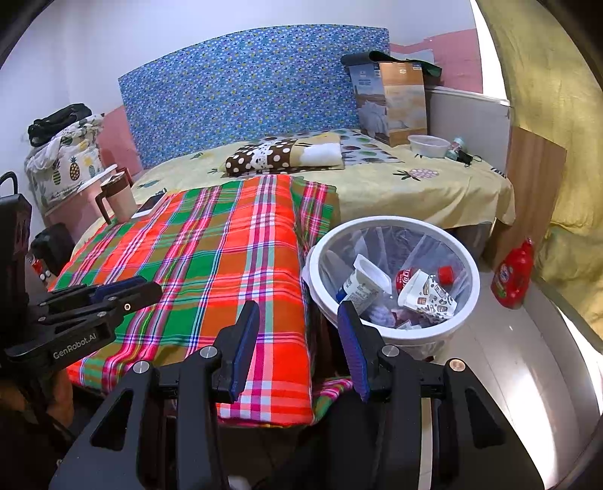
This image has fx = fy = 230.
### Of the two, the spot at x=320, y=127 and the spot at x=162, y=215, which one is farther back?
spot at x=320, y=127

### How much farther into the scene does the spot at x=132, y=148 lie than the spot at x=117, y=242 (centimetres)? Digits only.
86.0

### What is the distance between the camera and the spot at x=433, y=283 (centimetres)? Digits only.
28.5

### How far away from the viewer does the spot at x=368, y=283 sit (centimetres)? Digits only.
27.7

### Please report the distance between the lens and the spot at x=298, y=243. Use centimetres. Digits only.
38.7

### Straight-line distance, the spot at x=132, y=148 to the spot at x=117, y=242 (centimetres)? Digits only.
138.1

